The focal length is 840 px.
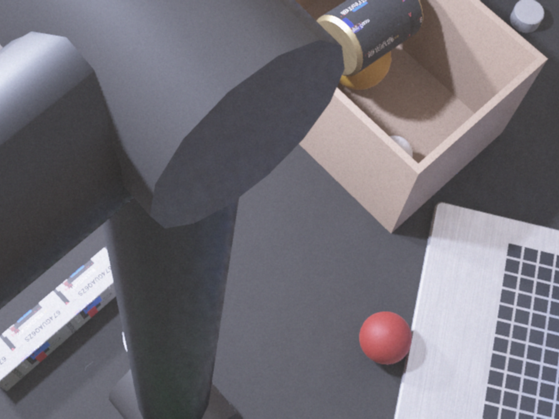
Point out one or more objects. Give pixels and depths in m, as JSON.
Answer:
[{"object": "cylinder", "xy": [526, 16], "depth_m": 1.084}, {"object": "can", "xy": [371, 29], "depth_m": 0.906}, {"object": "box", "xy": [49, 322], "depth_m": 0.891}, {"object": "ball", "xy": [385, 337], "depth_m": 0.885}]

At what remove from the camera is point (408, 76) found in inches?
41.98

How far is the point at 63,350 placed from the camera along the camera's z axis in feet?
3.029

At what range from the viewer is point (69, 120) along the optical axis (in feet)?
0.766

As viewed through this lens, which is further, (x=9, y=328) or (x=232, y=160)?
(x=9, y=328)

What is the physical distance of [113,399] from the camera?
727 mm

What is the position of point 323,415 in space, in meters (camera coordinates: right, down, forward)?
(0.047, 0.222, 0.907)

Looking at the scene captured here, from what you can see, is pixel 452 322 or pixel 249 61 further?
pixel 452 322

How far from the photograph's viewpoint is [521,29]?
3.595 feet

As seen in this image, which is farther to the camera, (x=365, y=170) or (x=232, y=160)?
(x=365, y=170)

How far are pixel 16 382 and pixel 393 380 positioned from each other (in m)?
0.407

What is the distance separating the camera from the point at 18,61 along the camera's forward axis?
0.783 ft

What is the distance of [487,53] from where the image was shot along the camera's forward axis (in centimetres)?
94.8

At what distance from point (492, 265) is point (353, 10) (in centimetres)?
33.0

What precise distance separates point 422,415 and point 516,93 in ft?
1.182

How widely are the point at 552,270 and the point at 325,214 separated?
270 millimetres

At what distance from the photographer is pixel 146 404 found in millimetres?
628

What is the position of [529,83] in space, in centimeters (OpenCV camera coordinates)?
(27.4, -13.8, 92.0)
